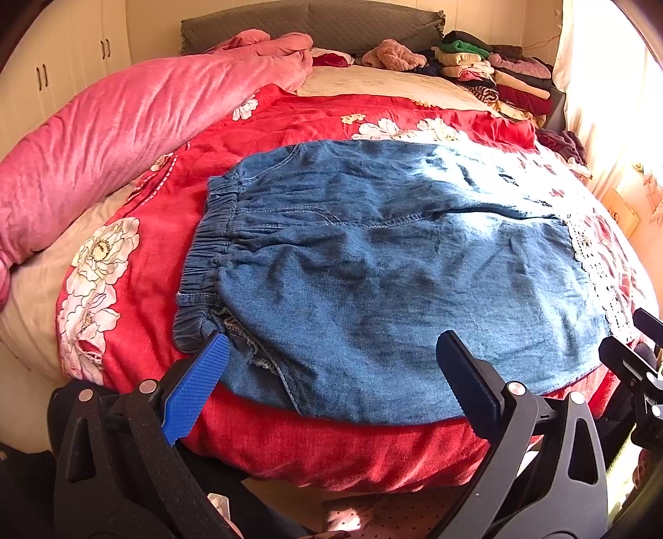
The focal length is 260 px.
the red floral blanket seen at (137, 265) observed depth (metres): 0.204
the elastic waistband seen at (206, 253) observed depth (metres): 0.195
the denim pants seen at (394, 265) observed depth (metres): 0.200
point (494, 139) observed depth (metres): 0.483
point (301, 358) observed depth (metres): 0.147
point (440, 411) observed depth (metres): 0.142
